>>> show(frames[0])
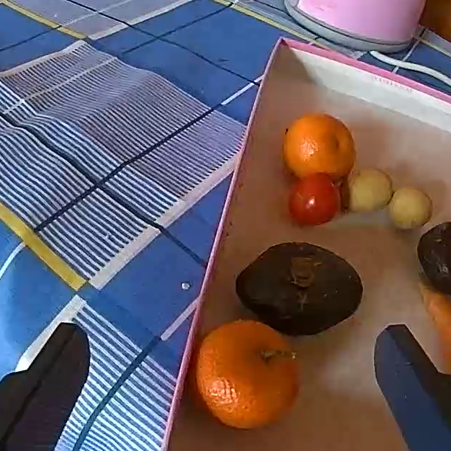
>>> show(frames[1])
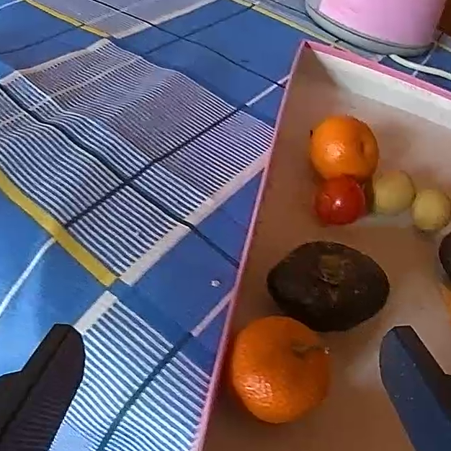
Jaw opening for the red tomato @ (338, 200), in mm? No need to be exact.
27 millimeters, roughly.
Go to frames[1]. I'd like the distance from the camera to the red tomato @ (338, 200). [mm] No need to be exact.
The camera is 219 millimeters from the red tomato @ (338, 200).
